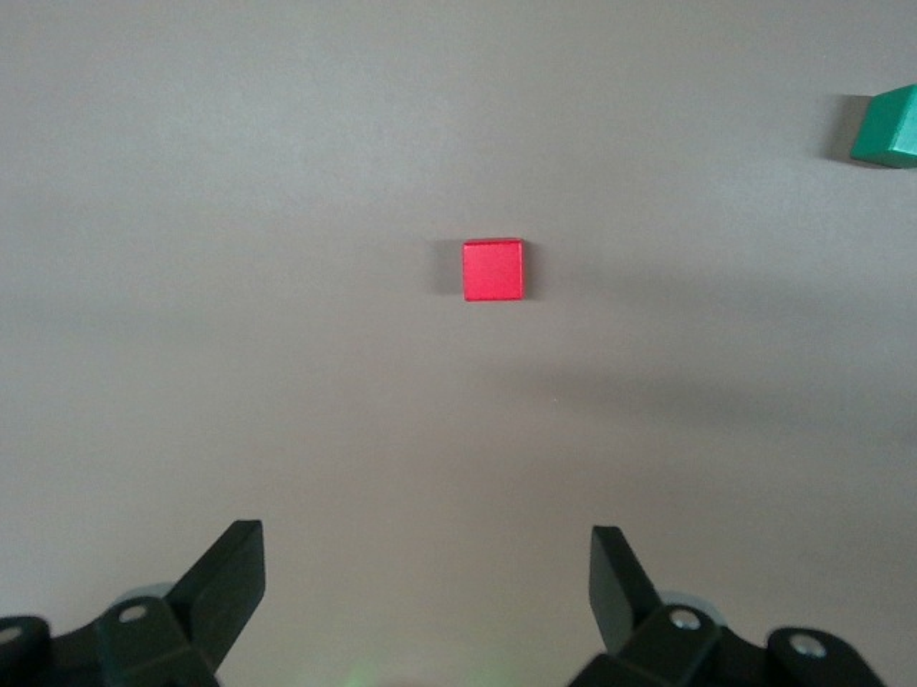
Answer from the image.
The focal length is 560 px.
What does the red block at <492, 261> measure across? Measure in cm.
Best guess: 5.0cm.
